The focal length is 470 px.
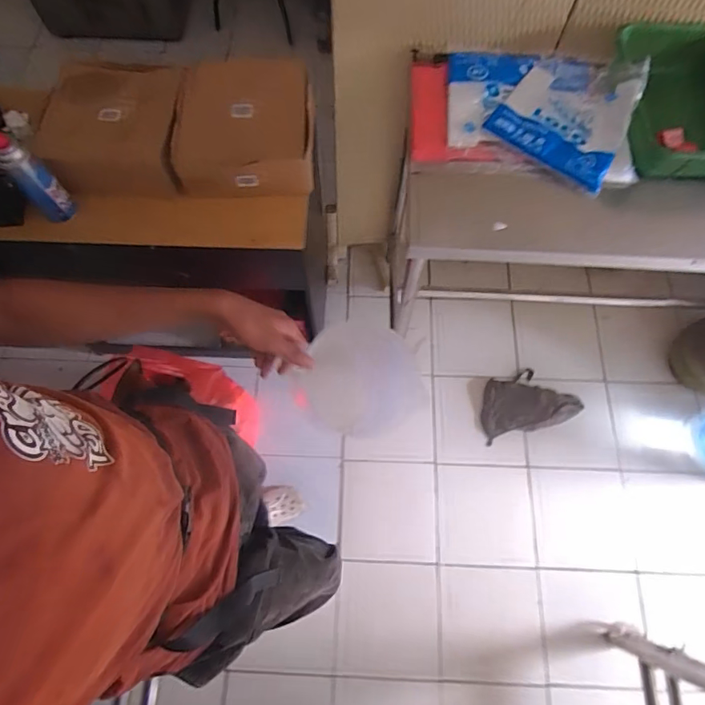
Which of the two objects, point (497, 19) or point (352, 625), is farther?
point (352, 625)

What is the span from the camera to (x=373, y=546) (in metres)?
1.45

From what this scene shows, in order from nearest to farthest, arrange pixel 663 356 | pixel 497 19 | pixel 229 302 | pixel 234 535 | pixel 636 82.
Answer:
pixel 229 302 → pixel 234 535 → pixel 636 82 → pixel 497 19 → pixel 663 356

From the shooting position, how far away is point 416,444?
1.56 m

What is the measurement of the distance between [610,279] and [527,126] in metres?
0.77

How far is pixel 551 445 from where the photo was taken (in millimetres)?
1536

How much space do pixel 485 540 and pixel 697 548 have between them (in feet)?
2.15

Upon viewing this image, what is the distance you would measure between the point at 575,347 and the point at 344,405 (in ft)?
2.75

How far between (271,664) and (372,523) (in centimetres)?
48.2

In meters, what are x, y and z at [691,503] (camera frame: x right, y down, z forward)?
(1.081, 0.481, 1.487)

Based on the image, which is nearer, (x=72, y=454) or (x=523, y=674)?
(x=72, y=454)

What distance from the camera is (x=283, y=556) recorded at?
783 millimetres

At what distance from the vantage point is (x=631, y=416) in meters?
1.58

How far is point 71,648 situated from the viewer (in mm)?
299

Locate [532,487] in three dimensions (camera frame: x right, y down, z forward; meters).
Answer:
(0.577, 0.433, 1.497)

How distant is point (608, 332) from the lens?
1.64 meters

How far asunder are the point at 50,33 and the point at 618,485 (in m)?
2.93

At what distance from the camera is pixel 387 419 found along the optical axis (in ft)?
5.29

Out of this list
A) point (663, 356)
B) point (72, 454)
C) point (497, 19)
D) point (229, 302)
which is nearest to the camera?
point (72, 454)

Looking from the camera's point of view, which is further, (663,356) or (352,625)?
(663,356)

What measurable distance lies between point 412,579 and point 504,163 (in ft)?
3.85

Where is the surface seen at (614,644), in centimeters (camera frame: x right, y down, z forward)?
(73.7, 82.1, 131.2)

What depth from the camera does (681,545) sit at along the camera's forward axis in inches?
57.26
